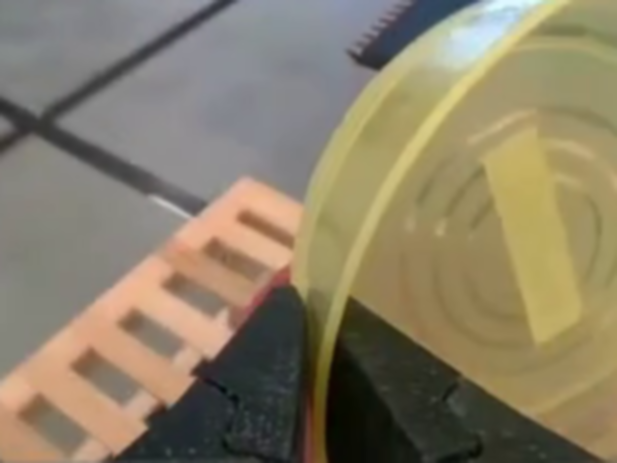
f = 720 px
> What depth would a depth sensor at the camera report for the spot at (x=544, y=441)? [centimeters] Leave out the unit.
6.5
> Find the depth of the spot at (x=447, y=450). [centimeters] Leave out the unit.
6.3
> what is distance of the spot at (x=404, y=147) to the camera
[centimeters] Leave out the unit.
9.5
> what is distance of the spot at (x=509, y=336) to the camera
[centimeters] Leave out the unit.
15.1
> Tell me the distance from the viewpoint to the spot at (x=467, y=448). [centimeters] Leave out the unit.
6.3
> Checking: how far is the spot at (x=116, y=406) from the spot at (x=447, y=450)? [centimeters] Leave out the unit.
23.2
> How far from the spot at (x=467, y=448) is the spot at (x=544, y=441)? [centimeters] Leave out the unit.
0.7
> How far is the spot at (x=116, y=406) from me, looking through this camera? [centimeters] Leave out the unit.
27.2
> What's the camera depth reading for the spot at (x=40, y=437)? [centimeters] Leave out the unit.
26.2
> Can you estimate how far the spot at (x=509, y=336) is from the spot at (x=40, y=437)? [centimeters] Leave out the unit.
18.7
